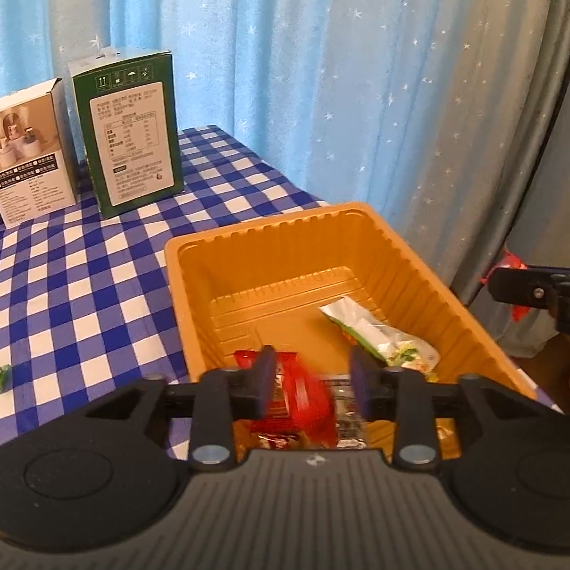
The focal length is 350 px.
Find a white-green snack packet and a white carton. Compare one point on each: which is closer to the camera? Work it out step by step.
White-green snack packet: at (381, 338), depth: about 29.1 cm
White carton: at (27, 154), depth: about 35.2 cm
Depths: 29.1 < 35.2
Closer: white-green snack packet
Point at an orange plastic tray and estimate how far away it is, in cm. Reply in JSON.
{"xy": [287, 234], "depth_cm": 34.3}
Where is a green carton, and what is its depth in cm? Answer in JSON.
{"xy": [131, 135], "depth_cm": 37.5}
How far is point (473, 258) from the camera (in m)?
1.278
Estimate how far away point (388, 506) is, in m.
0.047
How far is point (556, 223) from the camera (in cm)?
89.8
